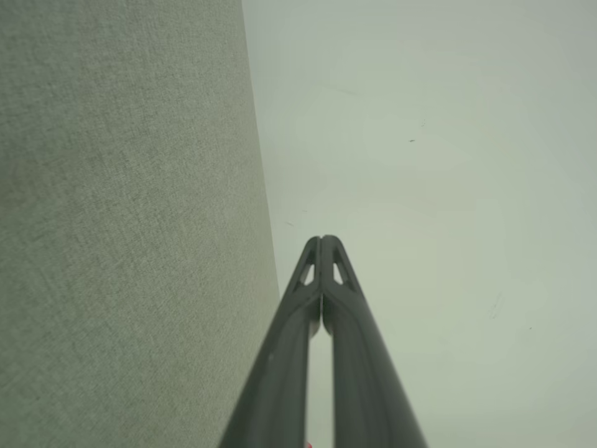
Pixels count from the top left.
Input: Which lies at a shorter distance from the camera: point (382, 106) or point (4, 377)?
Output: point (4, 377)
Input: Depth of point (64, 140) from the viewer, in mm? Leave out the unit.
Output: 161
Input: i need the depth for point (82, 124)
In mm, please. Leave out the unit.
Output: 172
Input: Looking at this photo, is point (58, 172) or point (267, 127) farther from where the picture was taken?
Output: point (267, 127)
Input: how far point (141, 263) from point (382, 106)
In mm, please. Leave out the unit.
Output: 475
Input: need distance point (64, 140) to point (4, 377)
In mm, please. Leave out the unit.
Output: 115
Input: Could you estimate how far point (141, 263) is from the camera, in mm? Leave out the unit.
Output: 215
